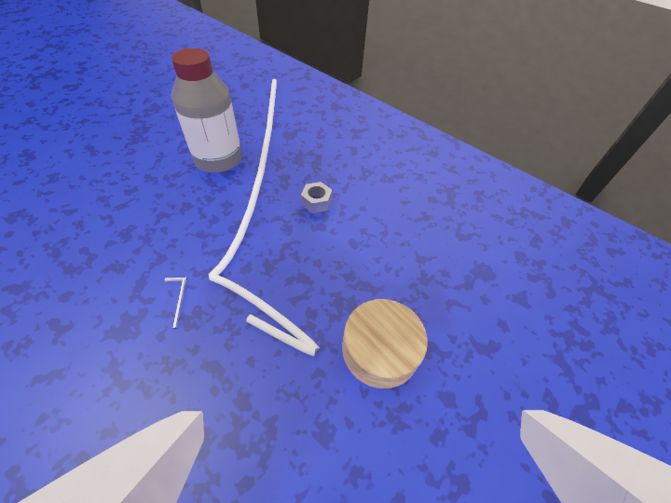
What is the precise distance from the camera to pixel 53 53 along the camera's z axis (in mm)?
485

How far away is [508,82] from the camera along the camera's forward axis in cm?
218.7

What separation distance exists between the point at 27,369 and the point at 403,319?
25.3 centimetres

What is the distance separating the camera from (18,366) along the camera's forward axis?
234mm

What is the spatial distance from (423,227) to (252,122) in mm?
236

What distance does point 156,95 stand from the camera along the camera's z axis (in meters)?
0.435

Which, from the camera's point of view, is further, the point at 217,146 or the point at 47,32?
the point at 47,32

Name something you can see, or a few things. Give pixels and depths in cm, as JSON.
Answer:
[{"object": "cylinder", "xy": [383, 343], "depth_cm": 22.9}, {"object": "hex key", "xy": [180, 298], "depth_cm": 26.7}, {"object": "bottle", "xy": [205, 112], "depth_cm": 30.4}, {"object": "nut", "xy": [316, 192], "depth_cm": 33.8}]

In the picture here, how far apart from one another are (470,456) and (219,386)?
16.4 cm

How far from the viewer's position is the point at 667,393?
0.798ft

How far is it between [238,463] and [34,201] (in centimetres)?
30.0

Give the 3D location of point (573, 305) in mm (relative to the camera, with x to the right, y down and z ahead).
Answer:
(191, 44, 282)

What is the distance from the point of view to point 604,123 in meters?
1.959

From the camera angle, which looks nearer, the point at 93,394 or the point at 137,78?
the point at 93,394

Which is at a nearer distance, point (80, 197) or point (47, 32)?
point (80, 197)

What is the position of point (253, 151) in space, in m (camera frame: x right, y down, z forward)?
(-0.089, -0.108, 0.379)

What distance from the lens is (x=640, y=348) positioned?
0.262 meters

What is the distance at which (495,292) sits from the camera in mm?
286
